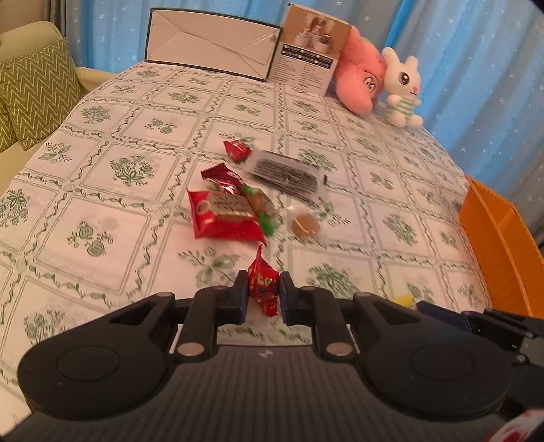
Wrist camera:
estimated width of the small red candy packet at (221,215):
35 millimeters
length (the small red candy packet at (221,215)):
49 millimeters
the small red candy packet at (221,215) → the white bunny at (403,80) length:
529 millimeters
